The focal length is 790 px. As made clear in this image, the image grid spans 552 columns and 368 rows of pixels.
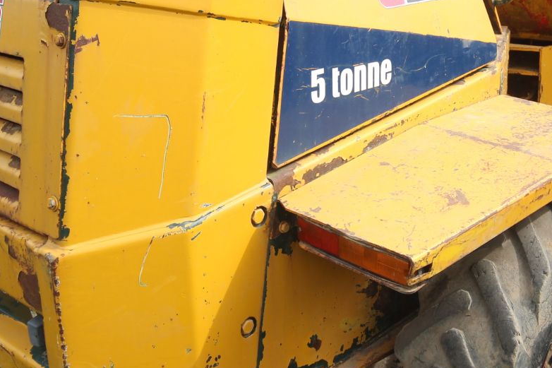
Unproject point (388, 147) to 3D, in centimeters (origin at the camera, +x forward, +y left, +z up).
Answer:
(228, -33, 11)

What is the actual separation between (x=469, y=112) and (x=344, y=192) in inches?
29.9

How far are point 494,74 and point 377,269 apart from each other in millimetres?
1207

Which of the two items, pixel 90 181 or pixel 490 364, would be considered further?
pixel 490 364

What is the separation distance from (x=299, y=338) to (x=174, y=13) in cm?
97

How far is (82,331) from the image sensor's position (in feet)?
5.88

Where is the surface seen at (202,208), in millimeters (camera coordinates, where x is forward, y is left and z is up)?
(1818, 163, -52)

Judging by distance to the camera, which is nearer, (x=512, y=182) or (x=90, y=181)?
(x=90, y=181)

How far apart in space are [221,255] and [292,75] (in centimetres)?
47

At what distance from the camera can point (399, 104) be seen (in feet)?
7.65

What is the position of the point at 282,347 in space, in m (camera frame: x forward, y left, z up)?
(2.13, -0.02, -0.43)

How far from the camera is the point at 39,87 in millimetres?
1759

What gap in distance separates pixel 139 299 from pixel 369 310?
2.78 feet

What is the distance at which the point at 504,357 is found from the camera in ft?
6.76

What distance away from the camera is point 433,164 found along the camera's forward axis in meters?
2.17

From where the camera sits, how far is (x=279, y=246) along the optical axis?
2.03m

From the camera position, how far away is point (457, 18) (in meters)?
2.53

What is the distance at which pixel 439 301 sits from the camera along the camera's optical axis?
2.17 metres

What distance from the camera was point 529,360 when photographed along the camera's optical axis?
2.10 meters

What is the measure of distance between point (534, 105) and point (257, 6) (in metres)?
1.30
